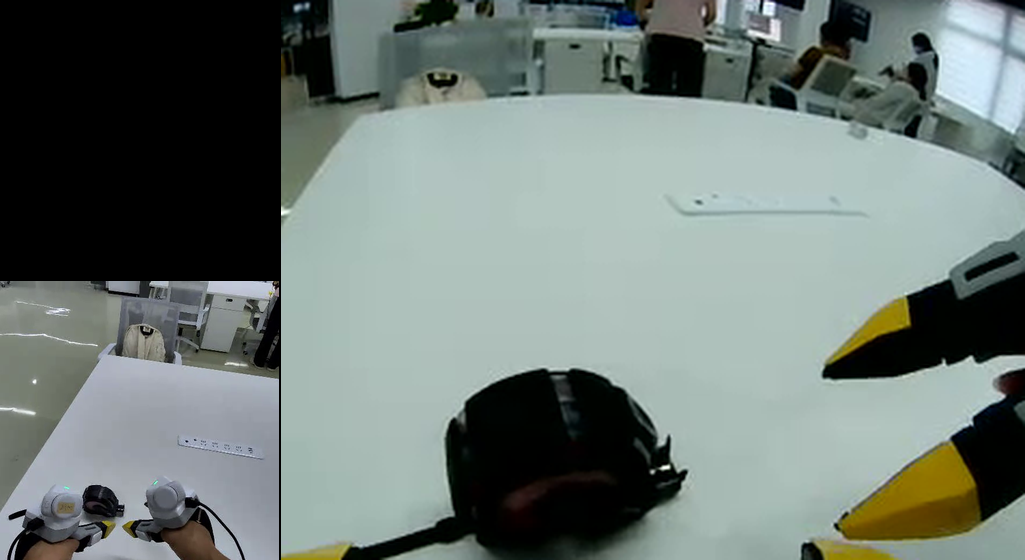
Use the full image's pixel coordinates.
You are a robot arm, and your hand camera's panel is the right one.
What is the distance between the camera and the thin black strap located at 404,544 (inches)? 6.6 inches
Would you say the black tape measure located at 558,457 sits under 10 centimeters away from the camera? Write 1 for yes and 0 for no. 0
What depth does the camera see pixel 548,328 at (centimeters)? 31.4 centimeters
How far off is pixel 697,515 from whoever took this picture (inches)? 8.3 inches
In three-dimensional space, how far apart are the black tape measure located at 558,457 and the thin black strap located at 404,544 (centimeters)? 10.9 centimeters
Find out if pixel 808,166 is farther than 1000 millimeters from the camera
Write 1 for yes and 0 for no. 0
